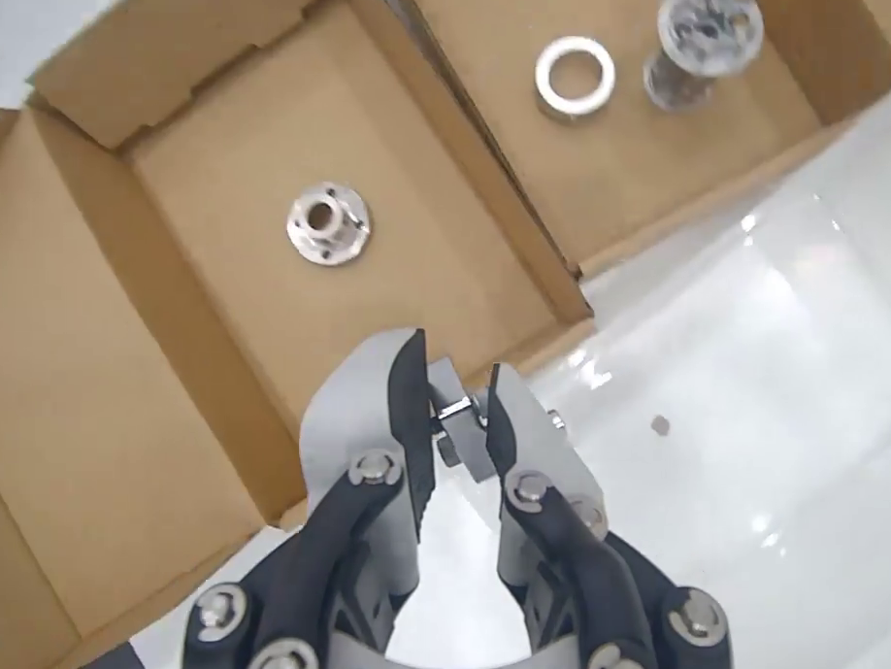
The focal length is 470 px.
Operator: Can the hand, opened 8 cm, get around the silver flange @ (328, 221)?
Options: Yes | No
Robot: Yes
